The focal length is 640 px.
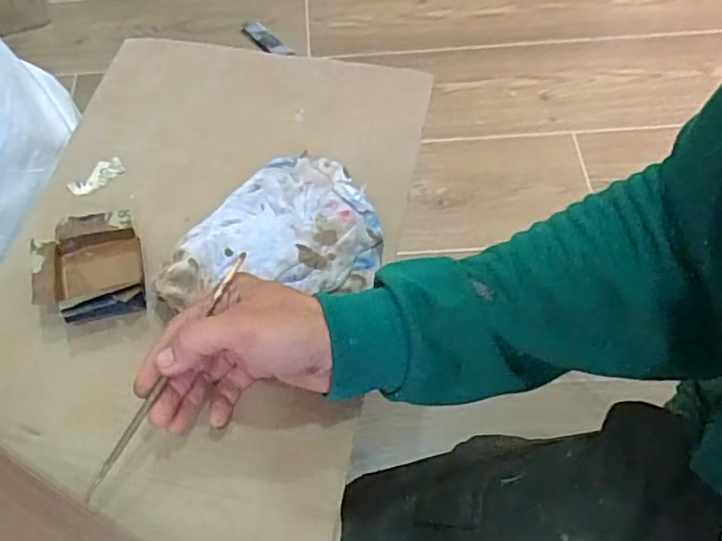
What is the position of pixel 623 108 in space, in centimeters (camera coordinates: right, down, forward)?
(39.9, -24.5, 106.9)

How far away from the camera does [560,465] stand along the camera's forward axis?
473mm

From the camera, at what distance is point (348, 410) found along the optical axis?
1.372 feet

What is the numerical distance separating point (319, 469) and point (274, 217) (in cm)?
19.5

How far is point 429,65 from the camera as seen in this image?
111.6 cm

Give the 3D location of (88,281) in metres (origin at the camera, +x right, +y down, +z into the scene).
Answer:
(-0.216, 0.009, 0.483)

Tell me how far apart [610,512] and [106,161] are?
1.554 feet

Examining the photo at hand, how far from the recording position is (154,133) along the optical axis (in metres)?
0.556

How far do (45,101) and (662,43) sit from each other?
992 millimetres

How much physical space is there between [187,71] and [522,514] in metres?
0.477

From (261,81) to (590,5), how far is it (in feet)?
2.758

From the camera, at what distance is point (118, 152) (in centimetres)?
53.9

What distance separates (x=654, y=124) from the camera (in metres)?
1.038

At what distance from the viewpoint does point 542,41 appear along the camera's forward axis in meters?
1.157

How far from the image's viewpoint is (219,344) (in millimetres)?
350

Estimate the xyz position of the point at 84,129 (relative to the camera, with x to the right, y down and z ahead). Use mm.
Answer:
(-244, -121, 547)

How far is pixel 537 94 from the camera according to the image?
1.084 metres
